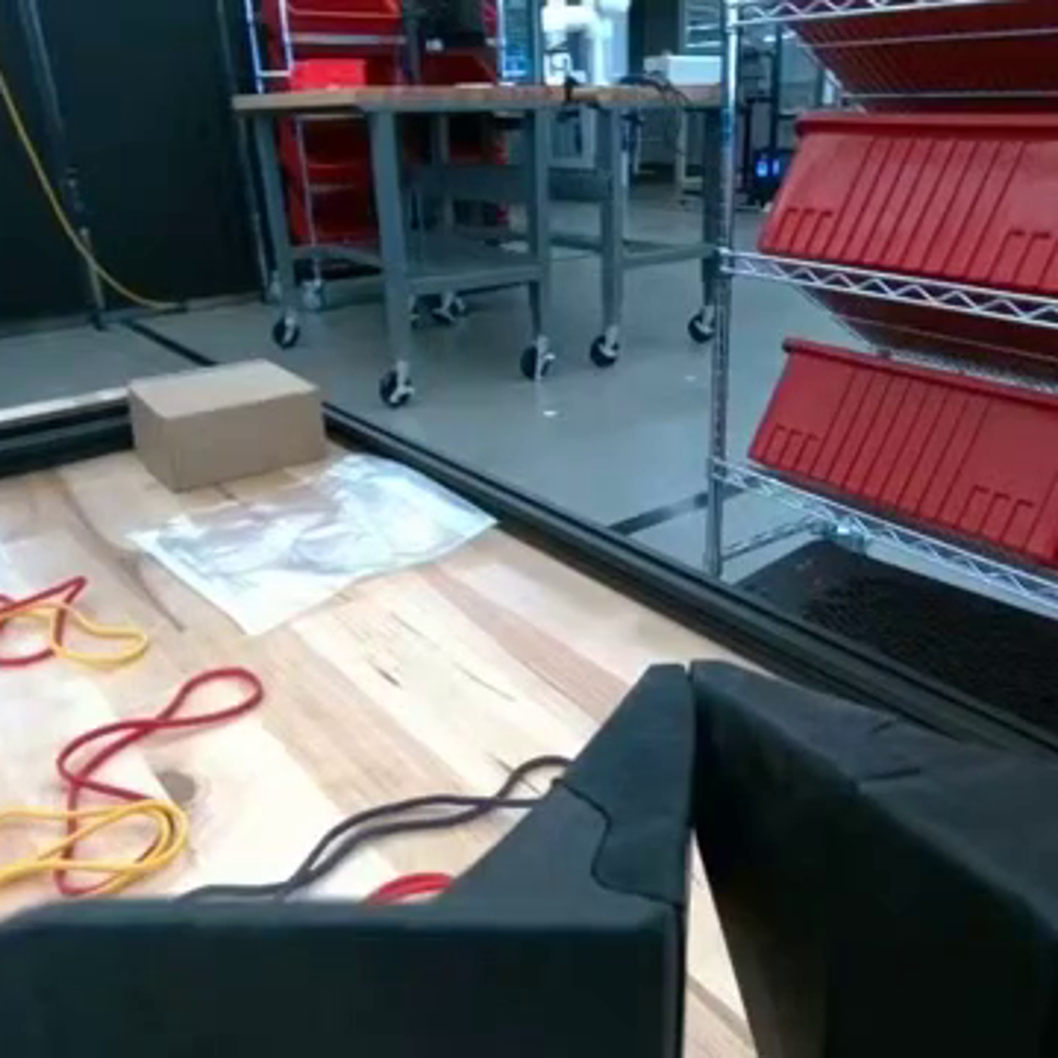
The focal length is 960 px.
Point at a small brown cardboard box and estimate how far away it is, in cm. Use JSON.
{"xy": [227, 421], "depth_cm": 62.8}
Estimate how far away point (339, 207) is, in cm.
456.9
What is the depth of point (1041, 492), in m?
1.217
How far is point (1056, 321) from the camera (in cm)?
107.0
